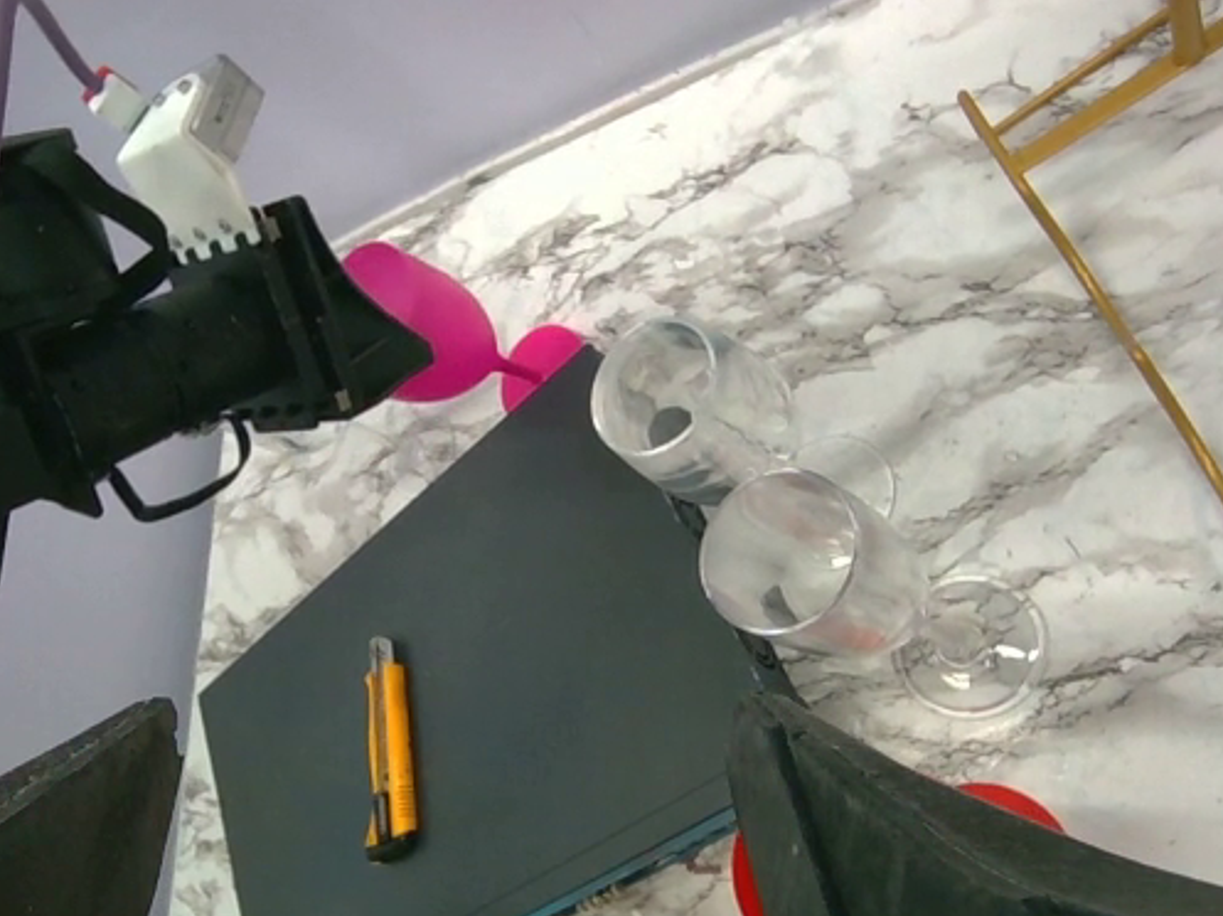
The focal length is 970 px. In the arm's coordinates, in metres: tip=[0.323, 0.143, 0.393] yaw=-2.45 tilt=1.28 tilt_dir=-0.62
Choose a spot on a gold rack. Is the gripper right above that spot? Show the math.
Gold rack: pixel (1194, 40)
Spot straight below the gripper: (1046, 831)
Error right in the image ≈ 0.121 m
Error up in the image ≈ 0.303 m
Image right, in the arm's axes = (cos(yaw), sin(yaw)) = (cos(-2.45), sin(-2.45)) = (-0.770, -0.638)
Image up, in the arm's axes = (-sin(yaw), cos(yaw)) = (0.638, -0.770)
Move = error right × image right + error up × image up = 0.121 × (-0.770, -0.638) + 0.303 × (0.638, -0.770) = (0.100, -0.311) m
Goal = tip + move = (0.323, 0.143) + (0.100, -0.311) = (0.423, -0.168) m
Distance to move = √(0.100² + (-0.311)²) = 0.327 m
Lined up (within 0.02 m)? 0.327 ≥ 0.02, so no
